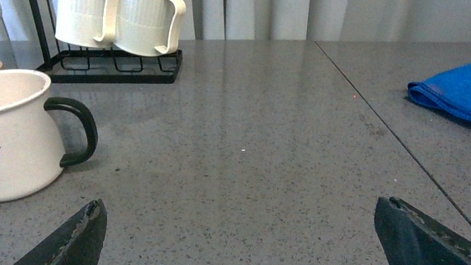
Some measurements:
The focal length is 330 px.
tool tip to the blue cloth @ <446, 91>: 0.43 m
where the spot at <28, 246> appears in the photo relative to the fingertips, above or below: below
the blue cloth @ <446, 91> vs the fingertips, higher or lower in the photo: higher
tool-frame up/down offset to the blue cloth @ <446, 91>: down: 0.09 m
